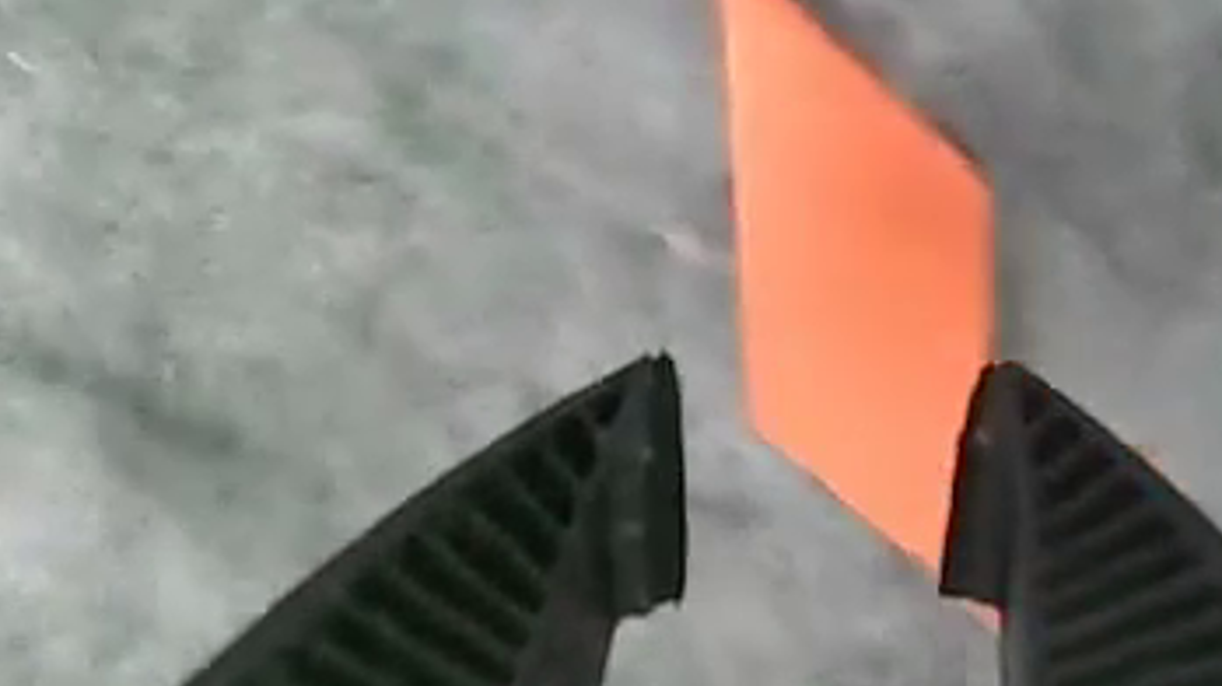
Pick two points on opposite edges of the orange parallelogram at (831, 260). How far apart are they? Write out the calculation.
Real size ≈ 2.6 cm
Endpoints: (738, 268), (996, 247)
Size in pixels = sqrt((996 - 738)^2 + (268 - 247)^2) = 259 px
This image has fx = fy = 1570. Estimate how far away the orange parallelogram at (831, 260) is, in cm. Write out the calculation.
Distance from the camera = focal length * real size / size in pixels = 1570 * 2.6 / 259 = 15.8 cm
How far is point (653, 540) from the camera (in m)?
0.12
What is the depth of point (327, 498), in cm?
16.8
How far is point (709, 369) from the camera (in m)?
0.17
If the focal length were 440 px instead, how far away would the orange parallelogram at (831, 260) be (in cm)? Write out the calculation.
Distance from the camera = focal length * real size / size in pixels = 440 * 2.6 / 259 = 4.4 cm
